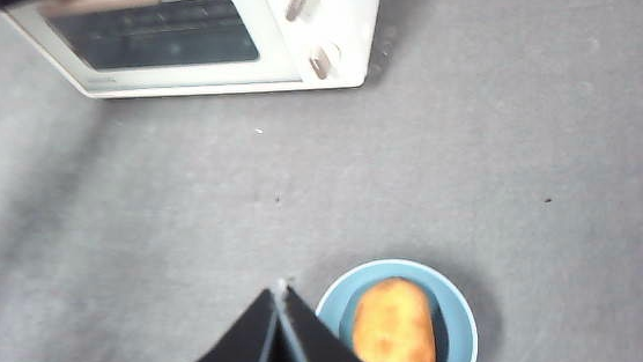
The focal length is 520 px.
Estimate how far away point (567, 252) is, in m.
0.423
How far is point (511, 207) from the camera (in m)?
0.455
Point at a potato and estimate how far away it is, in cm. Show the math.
Pixel: (392, 327)
Edge pixels: (353, 338), (434, 338)
Apparent size = 434 − 353 = 81 px
True size ≈ 6.0 cm
Depth = focal length × true size ÷ apparent size = 520 × 6.0 ÷ 81 = 38.5 cm
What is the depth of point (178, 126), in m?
0.628
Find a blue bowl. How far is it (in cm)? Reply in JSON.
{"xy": [453, 325], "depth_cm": 40.1}
